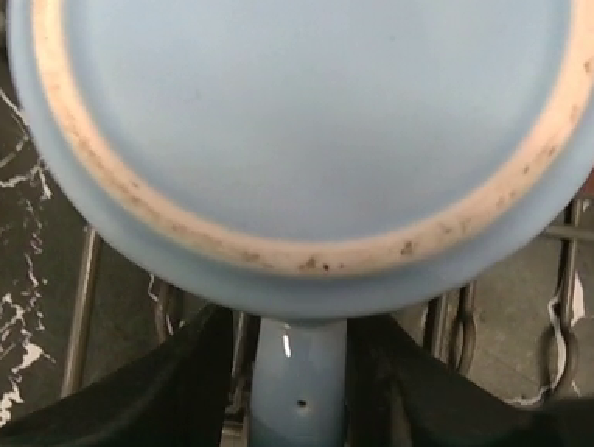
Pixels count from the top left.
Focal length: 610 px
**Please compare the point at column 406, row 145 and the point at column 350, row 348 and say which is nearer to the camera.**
the point at column 406, row 145

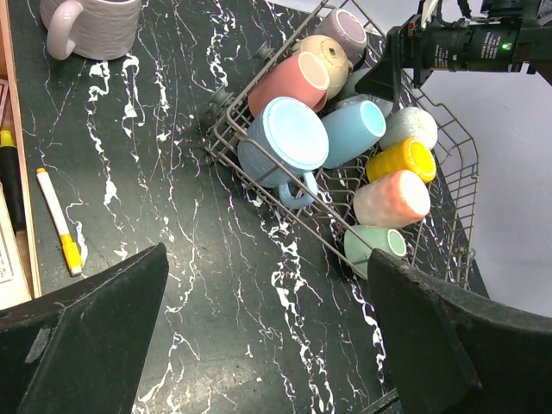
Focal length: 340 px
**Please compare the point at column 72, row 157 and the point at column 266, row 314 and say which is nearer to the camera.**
the point at column 72, row 157

